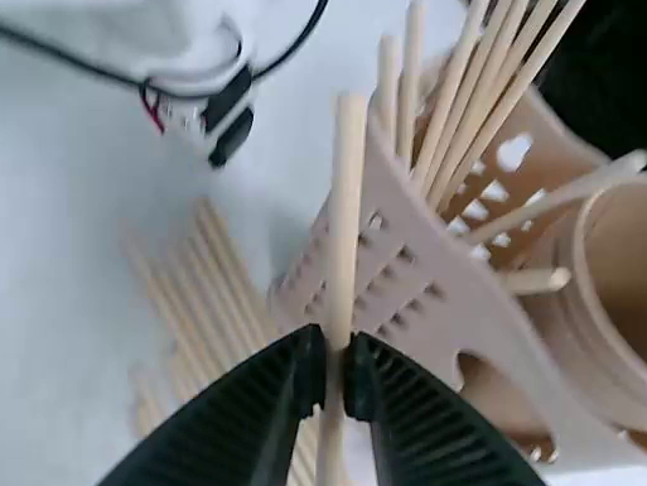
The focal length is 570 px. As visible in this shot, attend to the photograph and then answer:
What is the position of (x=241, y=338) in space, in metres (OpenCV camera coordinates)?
(-0.045, 0.053, 0.313)

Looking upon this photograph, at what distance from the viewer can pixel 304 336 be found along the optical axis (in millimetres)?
130

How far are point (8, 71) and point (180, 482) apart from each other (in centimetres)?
31.6

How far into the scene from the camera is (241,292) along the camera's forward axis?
1.064 feet

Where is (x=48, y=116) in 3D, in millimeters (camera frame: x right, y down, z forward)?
(-151, -69, 328)

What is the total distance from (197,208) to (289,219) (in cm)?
5.5

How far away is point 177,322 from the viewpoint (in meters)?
0.31

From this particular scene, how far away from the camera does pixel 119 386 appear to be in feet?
0.94

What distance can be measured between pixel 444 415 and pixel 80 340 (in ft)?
0.77

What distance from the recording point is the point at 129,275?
1.011 ft

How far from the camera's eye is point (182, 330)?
305mm

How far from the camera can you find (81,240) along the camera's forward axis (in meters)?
0.31

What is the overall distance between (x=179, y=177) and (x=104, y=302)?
0.08 metres

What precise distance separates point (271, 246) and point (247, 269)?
0.02m

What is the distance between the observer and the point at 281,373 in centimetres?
11.7

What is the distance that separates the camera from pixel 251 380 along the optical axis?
0.372 feet

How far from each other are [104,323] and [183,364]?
4.4 cm

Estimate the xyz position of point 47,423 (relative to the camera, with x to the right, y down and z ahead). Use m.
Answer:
(-0.128, 0.084, 0.271)
